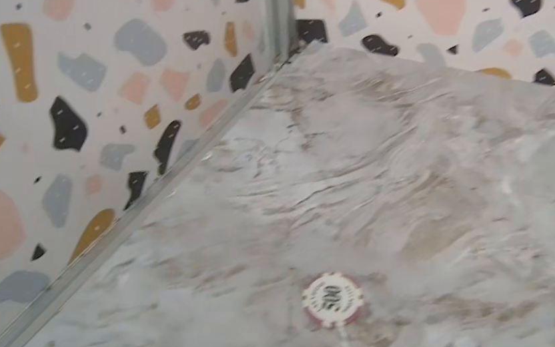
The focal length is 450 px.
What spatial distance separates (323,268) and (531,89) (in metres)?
0.319

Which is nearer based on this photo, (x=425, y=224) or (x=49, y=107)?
(x=425, y=224)

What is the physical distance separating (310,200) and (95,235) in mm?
198

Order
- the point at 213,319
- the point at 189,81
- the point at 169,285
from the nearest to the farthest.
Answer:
the point at 213,319 → the point at 169,285 → the point at 189,81

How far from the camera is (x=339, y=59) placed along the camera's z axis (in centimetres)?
53.9

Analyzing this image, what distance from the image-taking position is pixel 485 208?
340 millimetres

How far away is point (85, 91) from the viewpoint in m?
0.383

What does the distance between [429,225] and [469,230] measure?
1.18 inches

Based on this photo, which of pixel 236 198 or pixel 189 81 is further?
pixel 189 81

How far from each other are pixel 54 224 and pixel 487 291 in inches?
13.10

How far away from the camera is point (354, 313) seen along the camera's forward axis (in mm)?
282

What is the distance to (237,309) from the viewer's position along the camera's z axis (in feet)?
0.965

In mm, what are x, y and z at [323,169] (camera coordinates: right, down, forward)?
(42, -1, 391)

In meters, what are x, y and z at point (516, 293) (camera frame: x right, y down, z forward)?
(0.160, 0.076, 0.282)

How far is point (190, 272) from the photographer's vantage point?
12.63 inches

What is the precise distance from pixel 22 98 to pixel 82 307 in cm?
14.4

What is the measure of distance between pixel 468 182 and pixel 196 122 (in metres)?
0.295

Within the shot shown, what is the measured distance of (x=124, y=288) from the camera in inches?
12.44

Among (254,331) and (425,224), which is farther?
(425,224)

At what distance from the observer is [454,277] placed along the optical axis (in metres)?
0.296

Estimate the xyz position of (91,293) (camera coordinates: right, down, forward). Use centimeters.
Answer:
(-12.4, 7.8, 31.6)

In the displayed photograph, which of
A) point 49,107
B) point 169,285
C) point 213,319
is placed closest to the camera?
point 213,319

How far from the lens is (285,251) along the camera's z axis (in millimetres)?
326
